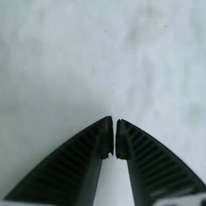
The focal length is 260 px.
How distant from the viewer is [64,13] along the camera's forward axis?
0.142m

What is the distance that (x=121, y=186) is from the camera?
143 mm

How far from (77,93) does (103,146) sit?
37mm

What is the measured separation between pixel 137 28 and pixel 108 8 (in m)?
0.019

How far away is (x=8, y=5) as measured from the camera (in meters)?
0.141

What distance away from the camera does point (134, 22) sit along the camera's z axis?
0.464ft

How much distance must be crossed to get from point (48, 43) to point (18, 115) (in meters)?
0.042

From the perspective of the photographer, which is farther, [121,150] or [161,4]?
[161,4]

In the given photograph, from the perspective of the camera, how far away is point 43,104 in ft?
0.465

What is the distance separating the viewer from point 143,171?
9.6cm

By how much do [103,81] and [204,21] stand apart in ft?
0.219

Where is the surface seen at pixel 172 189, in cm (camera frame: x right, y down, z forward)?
(2.4, 2.9, 8.8)

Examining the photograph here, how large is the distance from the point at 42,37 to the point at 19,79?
1.00 inches

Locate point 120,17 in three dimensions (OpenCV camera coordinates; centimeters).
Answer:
(1.0, -4.8, 14.1)

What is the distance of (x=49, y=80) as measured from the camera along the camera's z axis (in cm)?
14.2

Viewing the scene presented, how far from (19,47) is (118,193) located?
96mm

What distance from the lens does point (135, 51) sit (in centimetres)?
14.2

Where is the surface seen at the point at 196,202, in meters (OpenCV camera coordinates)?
(0.029, 0.031, 0.079)

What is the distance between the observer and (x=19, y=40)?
141 mm
